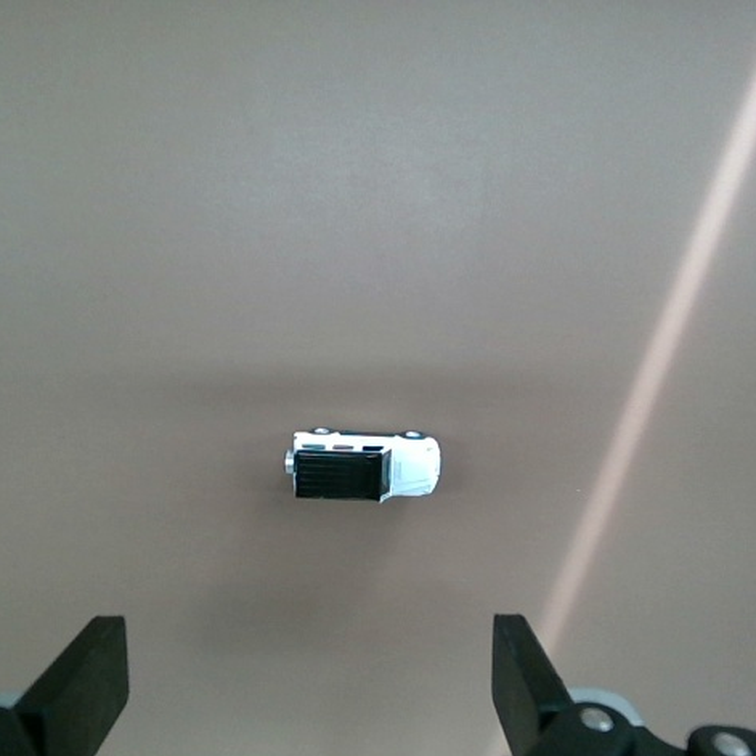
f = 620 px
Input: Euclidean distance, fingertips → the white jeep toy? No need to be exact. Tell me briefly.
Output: About 34 cm from the white jeep toy.
